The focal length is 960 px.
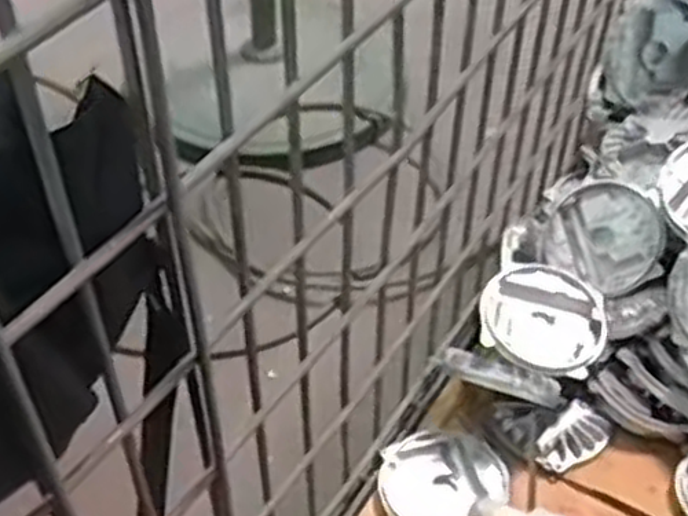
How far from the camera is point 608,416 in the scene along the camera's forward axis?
2.765 feet

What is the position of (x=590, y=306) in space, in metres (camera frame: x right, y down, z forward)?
(0.217, 0.044, 0.854)

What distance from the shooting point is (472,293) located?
94.9cm

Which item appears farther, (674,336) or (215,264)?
(215,264)

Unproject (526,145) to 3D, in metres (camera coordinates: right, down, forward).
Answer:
(0.169, -0.103, 0.920)

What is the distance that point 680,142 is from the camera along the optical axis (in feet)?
3.022

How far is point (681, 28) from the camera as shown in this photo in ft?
3.261

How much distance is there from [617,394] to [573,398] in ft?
0.124

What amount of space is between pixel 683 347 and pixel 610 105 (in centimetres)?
27.1

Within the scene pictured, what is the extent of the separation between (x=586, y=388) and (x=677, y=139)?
0.255 m

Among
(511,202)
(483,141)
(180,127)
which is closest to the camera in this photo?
(483,141)

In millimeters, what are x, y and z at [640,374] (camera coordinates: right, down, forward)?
(260, 104, 846)

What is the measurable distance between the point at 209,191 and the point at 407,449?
536 millimetres

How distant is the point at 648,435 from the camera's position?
0.835 m

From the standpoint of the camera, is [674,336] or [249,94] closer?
[674,336]

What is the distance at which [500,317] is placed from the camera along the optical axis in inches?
33.14

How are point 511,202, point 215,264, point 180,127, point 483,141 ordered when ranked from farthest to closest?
point 180,127 > point 215,264 > point 511,202 > point 483,141

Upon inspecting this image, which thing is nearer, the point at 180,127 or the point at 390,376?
the point at 390,376

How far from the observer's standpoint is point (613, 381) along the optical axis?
2.778 feet

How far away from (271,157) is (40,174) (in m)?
1.077

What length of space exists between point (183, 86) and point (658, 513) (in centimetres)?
90.1

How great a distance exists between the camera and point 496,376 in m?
0.787

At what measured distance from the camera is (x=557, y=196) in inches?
39.04
